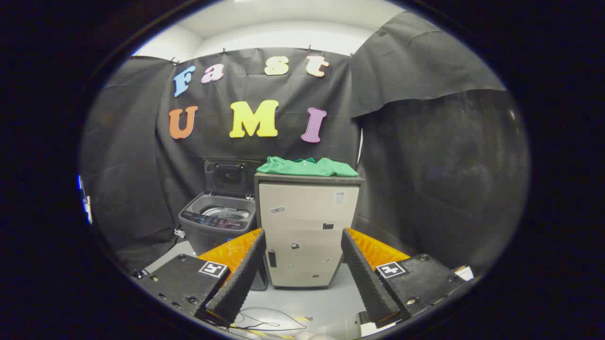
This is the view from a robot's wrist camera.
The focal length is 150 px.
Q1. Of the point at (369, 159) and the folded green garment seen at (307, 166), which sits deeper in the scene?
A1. The point at (369, 159).

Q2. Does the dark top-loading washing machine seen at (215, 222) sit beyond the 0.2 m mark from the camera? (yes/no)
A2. Yes.

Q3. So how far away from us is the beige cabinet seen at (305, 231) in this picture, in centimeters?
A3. 58.9 cm.

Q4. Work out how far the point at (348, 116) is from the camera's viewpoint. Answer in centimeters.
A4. 106.5 cm.

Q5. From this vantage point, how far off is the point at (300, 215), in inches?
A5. 22.2 in.

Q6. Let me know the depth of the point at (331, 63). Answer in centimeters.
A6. 93.9 cm.

